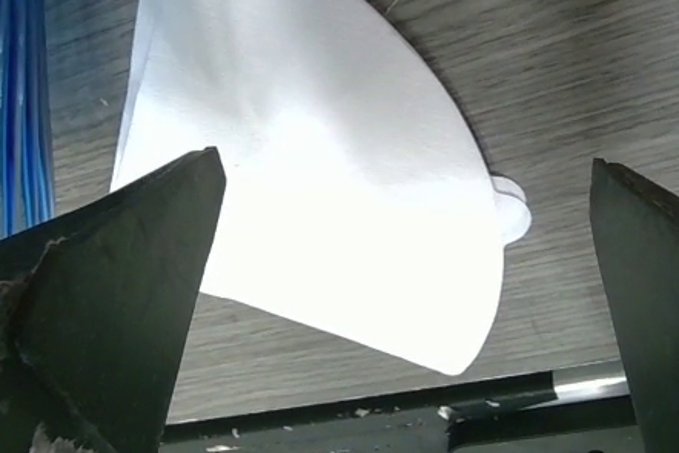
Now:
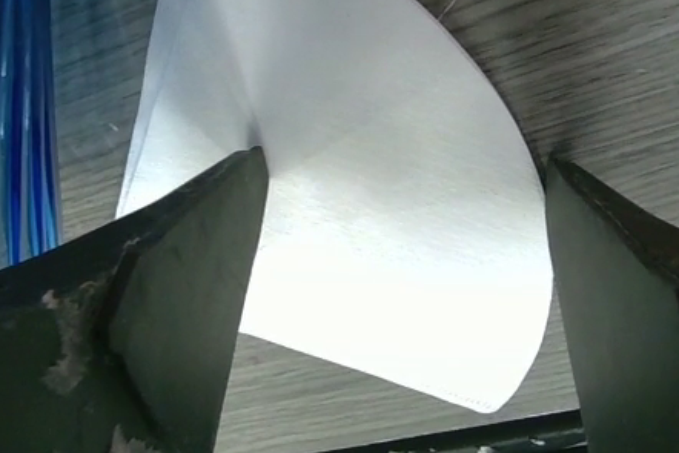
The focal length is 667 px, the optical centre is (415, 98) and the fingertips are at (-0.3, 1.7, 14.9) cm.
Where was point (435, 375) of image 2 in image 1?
[398, 337]
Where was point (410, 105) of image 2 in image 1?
[361, 91]
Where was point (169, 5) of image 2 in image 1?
out of view
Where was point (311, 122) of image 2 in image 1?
[276, 103]
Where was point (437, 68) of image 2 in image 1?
[382, 57]
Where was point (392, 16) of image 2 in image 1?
[340, 10]
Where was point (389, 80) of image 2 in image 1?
[343, 67]
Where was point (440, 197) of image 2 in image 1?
[394, 177]
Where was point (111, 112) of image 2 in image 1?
[102, 88]
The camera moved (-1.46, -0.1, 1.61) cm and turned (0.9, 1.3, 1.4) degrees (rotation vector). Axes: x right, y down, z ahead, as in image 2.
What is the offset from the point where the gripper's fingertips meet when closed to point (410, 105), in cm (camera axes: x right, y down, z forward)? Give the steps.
Same point in image 1: (361, 91)
Lens distortion: small
Without the rotation = (361, 91) rotated by (-0.9, -1.3, -1.4) degrees = (346, 103)
Shift in x = 346 - 410 = -64 px
Pixels from centre = 346 - 415 = -69 px
Depth = (focal length * move right - pixels from centre * move ahead) / shift = (667 * (-1.46) - (-69) * 1.61) / (-64) = (-973.82 - (-111.09)) / (-64) = -862.73 / (-64) = 13.5 cm
Right of the camera = (x - centre x) * depth / focal length = (410 - 415) * 13.5 / 667 = -0.1 cm
Down from the camera = (y - centre y) * depth / focal length = (105 - 98) * 13.5 / 667 = 0.1 cm
From the fingertips = (right, down, depth) - fingertips = (-0.1, 0.1, 13.5) - (-0.3, 1.7, 14.9) = (0.2, -1.6, -1.4) cm
Between the fingers? no
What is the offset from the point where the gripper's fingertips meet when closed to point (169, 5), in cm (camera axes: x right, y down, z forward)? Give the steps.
Same point in image 1: out of view, so can't triangulate
Estimated depth: about 13.5 cm
Right of the camera = (x - centre x) * depth / focal length = (169 - 415) * 13.5 / 667 = -5.0 cm
Down from the camera = (y - centre y) * depth / focal length = (5 - 98) * 13.5 / 667 = -1.9 cm
From the fingertips = (right, down, depth) - fingertips = (-5.0, -1.9, 13.5) - (-0.3, 1.7, 14.9) = (-4.7, -3.6, -1.4) cm
Between the fingers? no
